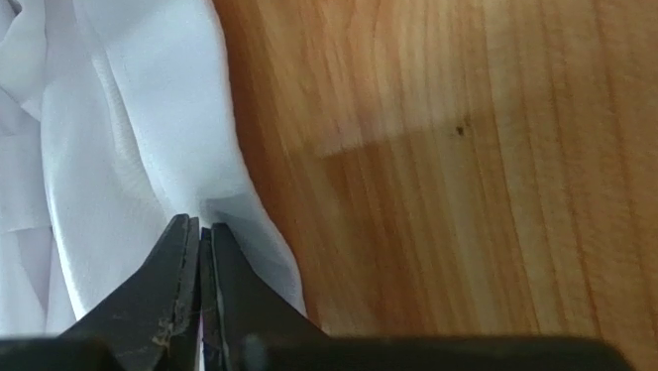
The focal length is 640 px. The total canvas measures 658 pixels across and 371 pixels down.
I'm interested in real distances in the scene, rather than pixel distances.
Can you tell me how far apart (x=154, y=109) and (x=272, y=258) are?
1.68 inches

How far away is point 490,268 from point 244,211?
0.049 meters

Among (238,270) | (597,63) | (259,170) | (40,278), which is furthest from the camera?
(40,278)

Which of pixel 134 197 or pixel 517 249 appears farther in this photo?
pixel 134 197

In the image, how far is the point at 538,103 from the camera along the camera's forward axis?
0.297 feet

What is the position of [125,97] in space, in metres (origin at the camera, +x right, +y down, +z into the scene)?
(-0.048, -0.021, 0.146)

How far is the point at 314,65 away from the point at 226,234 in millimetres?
38

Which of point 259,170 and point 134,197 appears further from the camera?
point 134,197

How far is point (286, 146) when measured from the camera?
127mm

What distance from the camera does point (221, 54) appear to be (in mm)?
122

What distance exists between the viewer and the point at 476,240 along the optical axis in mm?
103

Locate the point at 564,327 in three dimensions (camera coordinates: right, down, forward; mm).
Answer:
(32, 20, 98)

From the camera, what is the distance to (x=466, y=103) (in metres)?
0.098

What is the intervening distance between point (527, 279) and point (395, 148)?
28 millimetres

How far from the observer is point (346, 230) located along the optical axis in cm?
12.2

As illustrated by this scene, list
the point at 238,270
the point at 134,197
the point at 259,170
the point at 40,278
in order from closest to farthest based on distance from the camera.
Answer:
1. the point at 238,270
2. the point at 259,170
3. the point at 134,197
4. the point at 40,278

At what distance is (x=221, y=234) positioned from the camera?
127 mm

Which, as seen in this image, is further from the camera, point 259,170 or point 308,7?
point 259,170

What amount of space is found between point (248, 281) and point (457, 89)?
43 mm

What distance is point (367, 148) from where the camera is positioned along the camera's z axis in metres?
0.113

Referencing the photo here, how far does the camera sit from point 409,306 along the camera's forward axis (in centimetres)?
11.7

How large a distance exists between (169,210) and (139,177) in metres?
0.013

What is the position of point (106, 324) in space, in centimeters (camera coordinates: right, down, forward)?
(-3.0, 1.9, 8.2)
